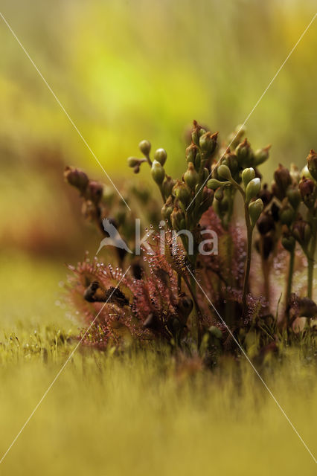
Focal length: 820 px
Input: Find the depth of the sundew plant.
Output: 16.6 centimeters
Input: How far does the camera sit from the green seed capsule seen at (255, 210)?
Output: 15.0 centimeters
Input: Now find how far the green seed capsule seen at (255, 210) is from the plant stem seen at (248, 256).
Output: 0.9 centimeters
